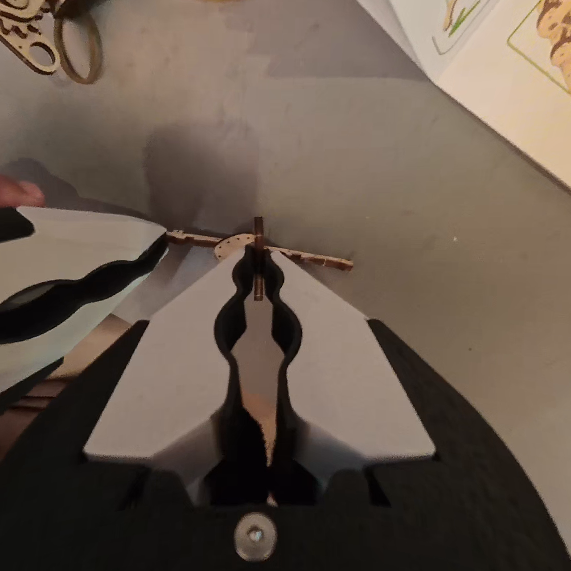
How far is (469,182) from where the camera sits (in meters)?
0.145

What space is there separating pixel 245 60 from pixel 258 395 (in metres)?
0.171

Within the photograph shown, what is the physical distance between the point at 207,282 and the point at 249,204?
0.065m

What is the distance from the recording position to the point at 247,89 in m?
0.141

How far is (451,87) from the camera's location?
130 mm

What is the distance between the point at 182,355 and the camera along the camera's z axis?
3.27 inches

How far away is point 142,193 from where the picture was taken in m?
0.168

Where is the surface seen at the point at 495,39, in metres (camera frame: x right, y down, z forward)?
(0.067, -0.080, 0.122)

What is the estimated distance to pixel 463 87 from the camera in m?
0.130

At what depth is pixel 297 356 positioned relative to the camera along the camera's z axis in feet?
0.276

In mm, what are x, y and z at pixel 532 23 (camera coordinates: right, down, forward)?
(77, -82, 119)

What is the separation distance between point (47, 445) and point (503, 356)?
0.186 meters

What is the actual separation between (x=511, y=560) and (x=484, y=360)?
5.62 inches

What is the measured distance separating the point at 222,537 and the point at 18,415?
12.91 inches

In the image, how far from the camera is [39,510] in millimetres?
53

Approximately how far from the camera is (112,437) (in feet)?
0.211

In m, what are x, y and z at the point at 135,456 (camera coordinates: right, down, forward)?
(-0.027, 0.030, 0.062)
